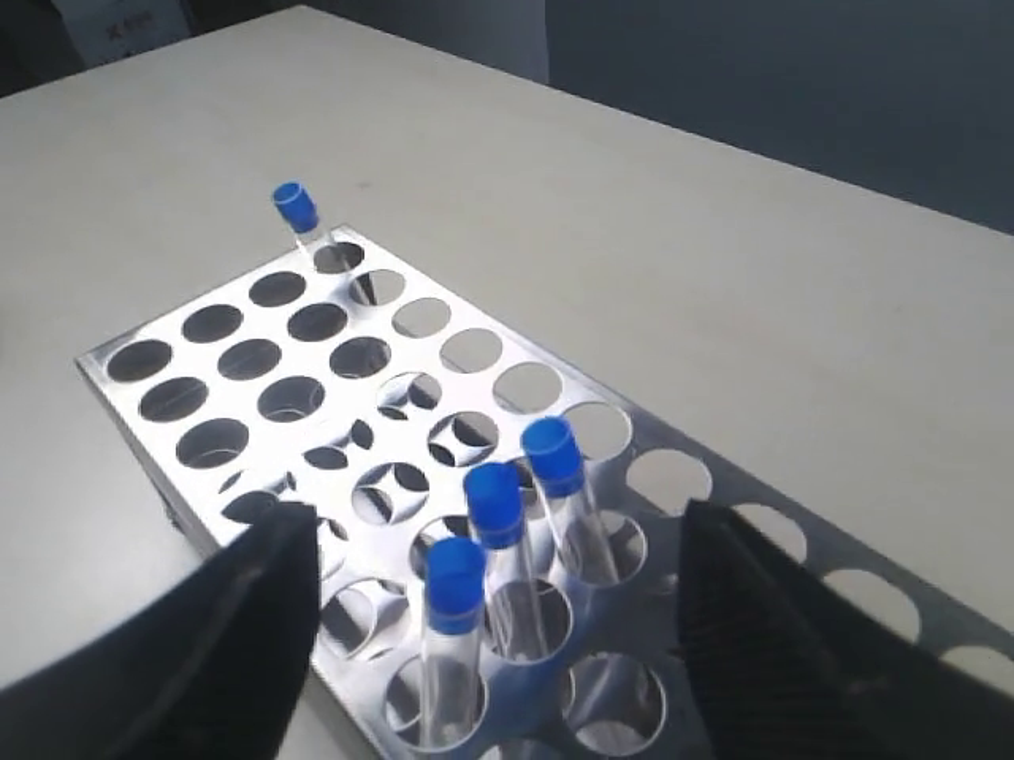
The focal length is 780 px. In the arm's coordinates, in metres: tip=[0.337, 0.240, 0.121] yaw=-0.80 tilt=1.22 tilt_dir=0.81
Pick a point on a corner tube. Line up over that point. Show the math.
Corner tube: at (293, 209)
Where the gripper would land: (525, 735)
Gap right in the image ≈ -0.075 m
Gap up in the image ≈ 0.167 m
Image right, in the arm's axes = (cos(yaw), sin(yaw)) = (cos(-0.80), sin(-0.80)) = (0.697, -0.717)
Image up, in the arm's axes = (-sin(yaw), cos(yaw)) = (0.717, 0.697)
Move = gap right × image right + gap up × image up = -0.075 × (0.697, -0.717) + 0.167 × (0.717, 0.697) = (0.067, 0.170) m
Goal = tip + move = (0.337, 0.240) + (0.067, 0.170) = (0.404, 0.410) m
Distance to move = √(0.067² + 0.170²) = 0.183 m
Lined up to begin with (within 0.02 m)? 0.183 ≥ 0.02, so no
